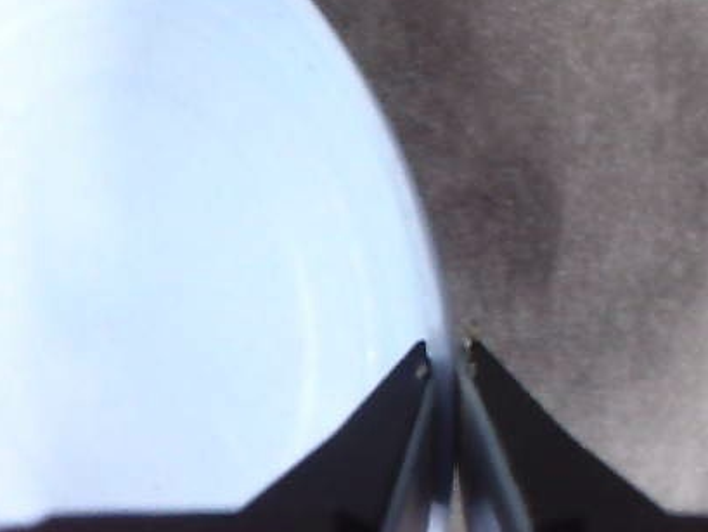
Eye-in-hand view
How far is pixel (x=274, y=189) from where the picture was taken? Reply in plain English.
It's roughly 16.3 centimeters from the lens.
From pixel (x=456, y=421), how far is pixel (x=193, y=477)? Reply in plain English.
Around 9.1 centimeters, point to point.
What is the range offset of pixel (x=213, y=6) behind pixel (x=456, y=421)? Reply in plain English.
Around 3.6 centimeters deeper.
